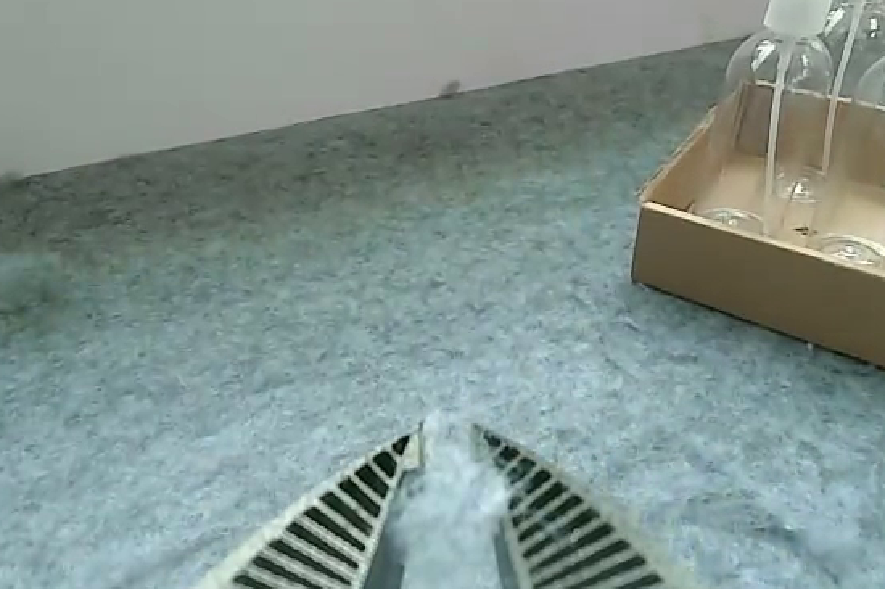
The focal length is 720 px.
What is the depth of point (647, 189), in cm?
31.4
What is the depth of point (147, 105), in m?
0.413
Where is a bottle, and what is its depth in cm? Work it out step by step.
Position in the image: (781, 68)
Edges: (726, 74), (825, 96)
Size in pixels = √((825 − 726)² + (96 − 74)²) = 101 px
Physical size ≈ 4.4 cm
Distance from the camera = focal length × physical size ÷ size in pixels = 720 × 4.4 ÷ 101 = 31.4 cm
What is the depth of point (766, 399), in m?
0.276
